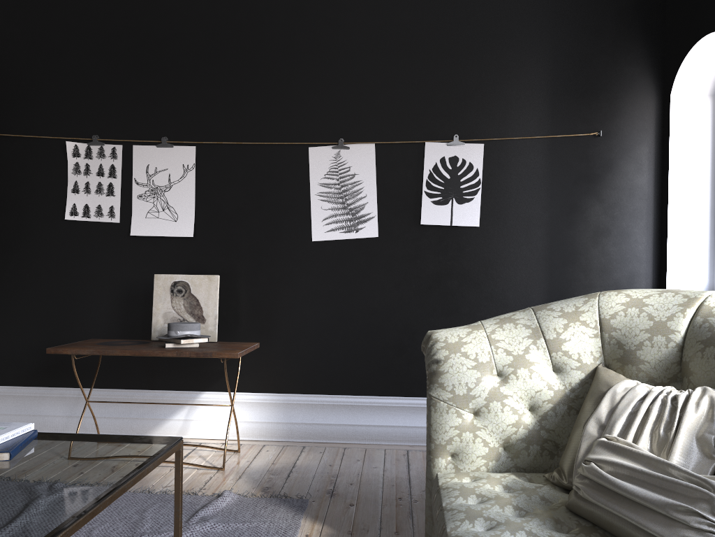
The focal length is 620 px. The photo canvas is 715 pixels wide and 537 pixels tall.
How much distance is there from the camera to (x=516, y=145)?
4256mm

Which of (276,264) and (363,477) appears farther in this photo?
(276,264)

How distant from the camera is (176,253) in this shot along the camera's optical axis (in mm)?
4405

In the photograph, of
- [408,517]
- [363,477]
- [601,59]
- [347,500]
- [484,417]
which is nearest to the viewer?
[484,417]

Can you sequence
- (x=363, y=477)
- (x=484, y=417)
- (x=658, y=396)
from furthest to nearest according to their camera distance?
(x=363, y=477)
(x=484, y=417)
(x=658, y=396)

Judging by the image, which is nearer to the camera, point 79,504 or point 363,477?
point 79,504

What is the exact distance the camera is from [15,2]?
446 centimetres

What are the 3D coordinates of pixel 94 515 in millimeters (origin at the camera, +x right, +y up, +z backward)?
(-685, -611, -1612)

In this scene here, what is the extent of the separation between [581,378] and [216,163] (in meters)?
2.99

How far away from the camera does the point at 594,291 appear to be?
4.23 metres

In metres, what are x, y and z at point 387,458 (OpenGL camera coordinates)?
(0.19, -1.14, -3.97)

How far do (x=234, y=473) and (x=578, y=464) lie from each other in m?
2.20

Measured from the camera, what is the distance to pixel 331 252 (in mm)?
4339

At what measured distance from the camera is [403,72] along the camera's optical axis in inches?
169

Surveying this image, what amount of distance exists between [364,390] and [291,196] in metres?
1.46

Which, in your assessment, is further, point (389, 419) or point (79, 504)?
point (389, 419)

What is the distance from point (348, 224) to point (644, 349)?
2.43 m

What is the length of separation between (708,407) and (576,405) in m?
0.53

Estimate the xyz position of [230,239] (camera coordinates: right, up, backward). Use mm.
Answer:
(-897, 293, -4380)

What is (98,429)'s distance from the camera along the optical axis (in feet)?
13.3

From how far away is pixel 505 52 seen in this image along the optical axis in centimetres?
425

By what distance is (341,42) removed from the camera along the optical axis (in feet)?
14.2

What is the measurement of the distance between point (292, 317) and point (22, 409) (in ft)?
6.79
